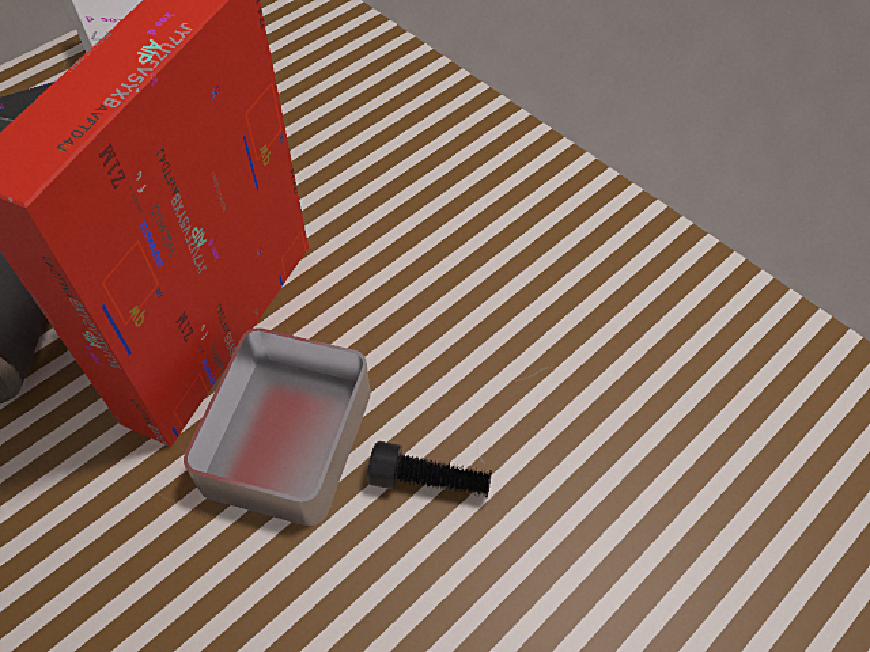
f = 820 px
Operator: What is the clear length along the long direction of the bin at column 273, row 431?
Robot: 6.8 centimetres
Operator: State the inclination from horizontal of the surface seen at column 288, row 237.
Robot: 90 degrees
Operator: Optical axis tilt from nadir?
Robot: 34 degrees
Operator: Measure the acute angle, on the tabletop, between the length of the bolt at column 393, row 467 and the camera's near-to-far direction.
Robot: 79 degrees
